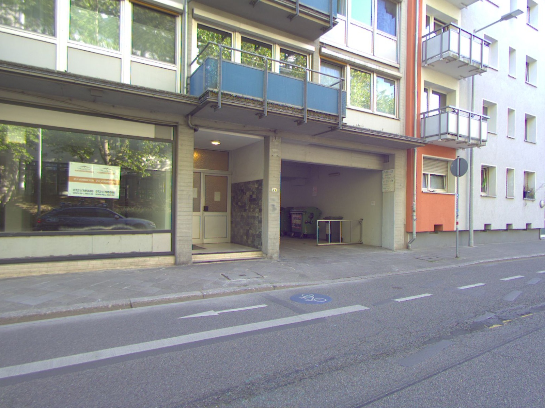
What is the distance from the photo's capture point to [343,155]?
38.3ft

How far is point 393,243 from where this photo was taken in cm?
1221

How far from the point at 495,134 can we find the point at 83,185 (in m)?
16.7

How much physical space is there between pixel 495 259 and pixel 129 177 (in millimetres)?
14105

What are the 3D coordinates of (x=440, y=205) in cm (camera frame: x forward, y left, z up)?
(1336, -662, -5)

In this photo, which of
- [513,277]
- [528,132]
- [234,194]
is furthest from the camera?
[528,132]

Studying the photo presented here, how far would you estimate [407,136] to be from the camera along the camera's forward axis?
36.5ft

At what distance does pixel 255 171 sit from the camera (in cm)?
991

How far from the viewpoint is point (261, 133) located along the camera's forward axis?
9.51 metres

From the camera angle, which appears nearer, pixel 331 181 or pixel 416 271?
pixel 416 271

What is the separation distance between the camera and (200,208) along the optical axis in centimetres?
1101

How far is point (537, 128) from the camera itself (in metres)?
17.7

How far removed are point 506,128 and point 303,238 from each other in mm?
11259

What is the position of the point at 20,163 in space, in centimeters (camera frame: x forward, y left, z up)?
(1097, 834, 129)

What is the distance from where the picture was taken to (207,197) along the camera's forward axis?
36.5 feet

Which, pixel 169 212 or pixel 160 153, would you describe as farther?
pixel 160 153

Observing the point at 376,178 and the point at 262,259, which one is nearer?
the point at 262,259

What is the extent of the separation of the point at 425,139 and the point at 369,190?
108 inches

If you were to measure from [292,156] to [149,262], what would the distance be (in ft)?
17.1

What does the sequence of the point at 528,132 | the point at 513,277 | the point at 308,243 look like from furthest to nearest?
the point at 528,132
the point at 308,243
the point at 513,277

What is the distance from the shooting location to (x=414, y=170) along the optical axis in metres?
12.5

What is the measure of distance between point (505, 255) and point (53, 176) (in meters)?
21.6

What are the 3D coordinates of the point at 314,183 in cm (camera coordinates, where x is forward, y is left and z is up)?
(1624, -203, 94)
